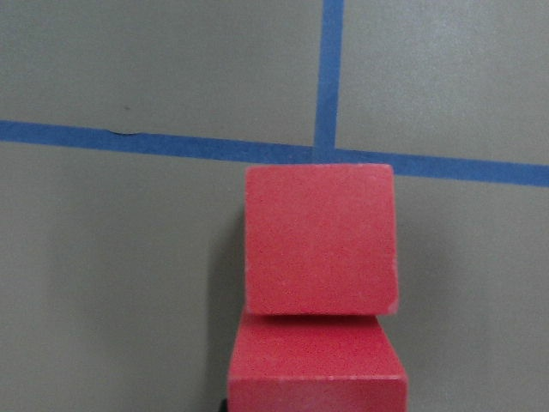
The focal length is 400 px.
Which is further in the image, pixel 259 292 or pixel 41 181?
pixel 41 181

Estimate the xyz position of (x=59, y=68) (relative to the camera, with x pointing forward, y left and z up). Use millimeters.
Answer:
(194, 106, 67)

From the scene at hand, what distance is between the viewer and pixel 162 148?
18.8 cm

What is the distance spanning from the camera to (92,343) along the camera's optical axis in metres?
0.18

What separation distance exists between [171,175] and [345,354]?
114 mm

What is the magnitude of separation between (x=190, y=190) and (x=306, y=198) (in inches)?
2.85

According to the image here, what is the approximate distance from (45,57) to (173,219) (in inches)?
4.08

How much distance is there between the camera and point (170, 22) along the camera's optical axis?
0.19 meters

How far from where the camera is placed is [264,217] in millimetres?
134

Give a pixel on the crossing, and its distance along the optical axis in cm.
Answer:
[326, 152], 18.5 cm

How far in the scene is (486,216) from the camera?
0.589ft

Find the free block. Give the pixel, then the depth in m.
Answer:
(319, 240), 0.133 m

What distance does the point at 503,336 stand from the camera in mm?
175

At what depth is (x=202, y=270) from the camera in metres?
0.18

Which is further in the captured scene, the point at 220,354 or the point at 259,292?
the point at 220,354

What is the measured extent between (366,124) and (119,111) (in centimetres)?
11.8

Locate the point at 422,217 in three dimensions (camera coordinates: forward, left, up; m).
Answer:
(0.181, -0.067, -0.006)

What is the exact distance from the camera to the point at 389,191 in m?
0.13
